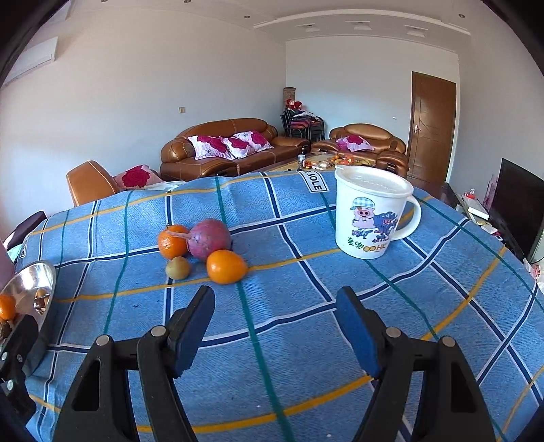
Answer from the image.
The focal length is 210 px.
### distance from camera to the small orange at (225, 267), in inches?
8.0 inches.

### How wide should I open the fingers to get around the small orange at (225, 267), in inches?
1.6 inches.

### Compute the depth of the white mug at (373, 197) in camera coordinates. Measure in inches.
7.7 inches.

